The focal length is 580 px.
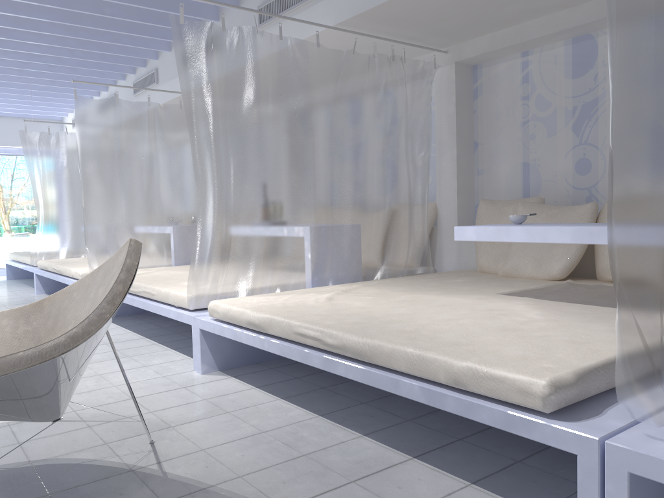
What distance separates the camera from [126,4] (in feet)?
14.3

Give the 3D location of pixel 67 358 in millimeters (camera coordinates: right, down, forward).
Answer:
(-734, 305, 1598)

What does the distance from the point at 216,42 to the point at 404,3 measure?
42.4 inches

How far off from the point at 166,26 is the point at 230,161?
238 cm

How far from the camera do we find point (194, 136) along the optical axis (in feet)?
10.1

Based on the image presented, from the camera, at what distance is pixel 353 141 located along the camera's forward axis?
3.66m

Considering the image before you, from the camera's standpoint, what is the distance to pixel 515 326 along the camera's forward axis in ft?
6.62

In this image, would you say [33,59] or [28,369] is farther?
[33,59]

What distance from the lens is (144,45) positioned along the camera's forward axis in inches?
216

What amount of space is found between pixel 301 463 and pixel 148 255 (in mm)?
3650

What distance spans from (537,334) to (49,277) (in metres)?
5.36

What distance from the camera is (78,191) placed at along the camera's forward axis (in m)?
6.83

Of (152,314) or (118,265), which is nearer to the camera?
(118,265)

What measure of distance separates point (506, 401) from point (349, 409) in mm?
1022

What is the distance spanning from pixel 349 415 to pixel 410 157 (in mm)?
2222

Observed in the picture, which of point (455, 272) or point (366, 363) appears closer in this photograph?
point (366, 363)

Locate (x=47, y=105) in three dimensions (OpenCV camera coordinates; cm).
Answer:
(-404, -204, 817)

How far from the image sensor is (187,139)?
17.5 ft

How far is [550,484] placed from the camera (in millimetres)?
1719

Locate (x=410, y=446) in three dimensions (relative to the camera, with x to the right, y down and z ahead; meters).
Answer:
(0.27, 0.69, 2.02)

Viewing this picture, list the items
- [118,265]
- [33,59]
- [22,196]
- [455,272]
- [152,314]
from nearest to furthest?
[118,265] → [455,272] → [152,314] → [33,59] → [22,196]

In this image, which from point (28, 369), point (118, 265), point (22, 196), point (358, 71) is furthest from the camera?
point (22, 196)

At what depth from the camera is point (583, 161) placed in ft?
11.8
